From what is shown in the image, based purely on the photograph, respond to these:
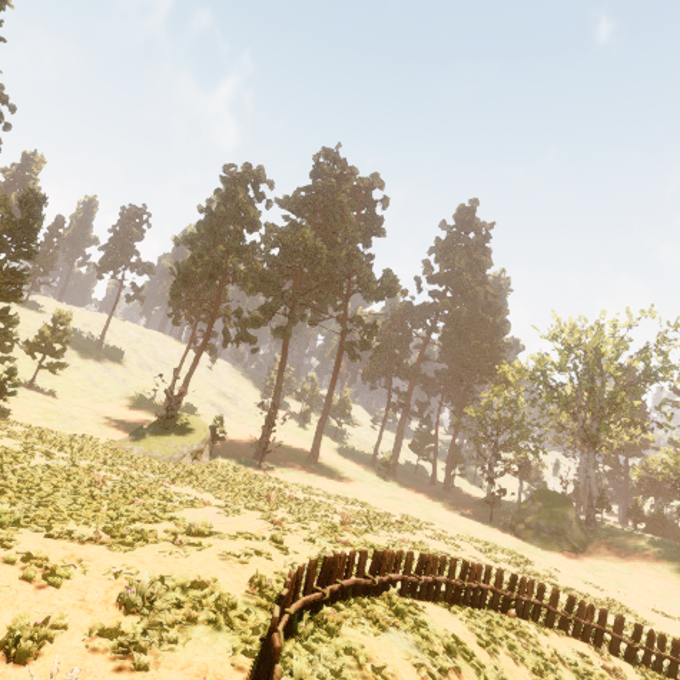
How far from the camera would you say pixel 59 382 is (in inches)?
2076

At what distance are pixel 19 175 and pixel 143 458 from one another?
219ft

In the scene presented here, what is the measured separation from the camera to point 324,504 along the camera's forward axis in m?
31.9

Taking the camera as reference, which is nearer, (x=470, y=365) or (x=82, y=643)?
(x=82, y=643)

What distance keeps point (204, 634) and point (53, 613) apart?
253cm

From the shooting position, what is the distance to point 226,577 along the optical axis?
954 cm

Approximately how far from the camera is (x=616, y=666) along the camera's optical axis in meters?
16.3

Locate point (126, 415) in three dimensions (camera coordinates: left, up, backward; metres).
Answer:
(23.71, -8.32, -49.07)

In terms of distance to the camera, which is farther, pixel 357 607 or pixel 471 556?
pixel 471 556

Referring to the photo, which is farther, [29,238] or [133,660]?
[29,238]

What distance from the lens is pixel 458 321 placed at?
2613 inches

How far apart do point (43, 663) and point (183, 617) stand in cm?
212

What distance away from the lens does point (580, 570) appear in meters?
36.8

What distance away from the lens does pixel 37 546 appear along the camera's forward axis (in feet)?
31.2

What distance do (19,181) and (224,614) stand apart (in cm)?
8608

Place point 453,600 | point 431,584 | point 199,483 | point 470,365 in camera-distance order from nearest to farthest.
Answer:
1. point 431,584
2. point 453,600
3. point 199,483
4. point 470,365

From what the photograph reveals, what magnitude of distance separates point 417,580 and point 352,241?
44.9 metres

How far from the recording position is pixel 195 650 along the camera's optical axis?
280 inches

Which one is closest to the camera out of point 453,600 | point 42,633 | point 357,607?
point 42,633

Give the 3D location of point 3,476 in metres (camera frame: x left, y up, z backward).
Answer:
(12.51, -5.03, -16.15)

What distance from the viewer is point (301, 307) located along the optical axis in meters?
54.6

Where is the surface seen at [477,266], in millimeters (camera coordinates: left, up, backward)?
(-20560, 11286, -71485)

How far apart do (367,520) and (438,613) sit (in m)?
18.5
